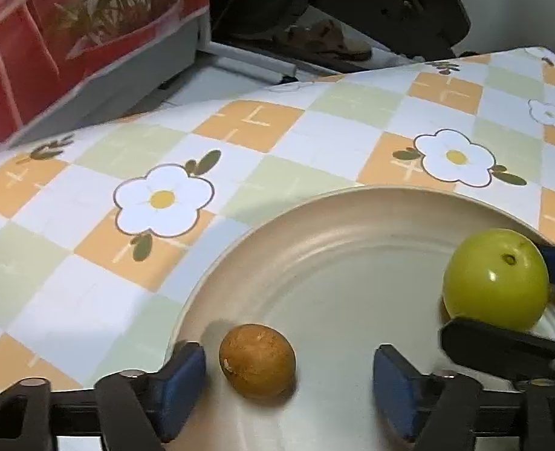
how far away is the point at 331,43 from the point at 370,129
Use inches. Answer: 42.5 inches
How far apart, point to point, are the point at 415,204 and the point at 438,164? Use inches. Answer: 2.8 inches
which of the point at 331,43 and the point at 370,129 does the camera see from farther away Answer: the point at 331,43
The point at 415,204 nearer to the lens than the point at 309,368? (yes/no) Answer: no
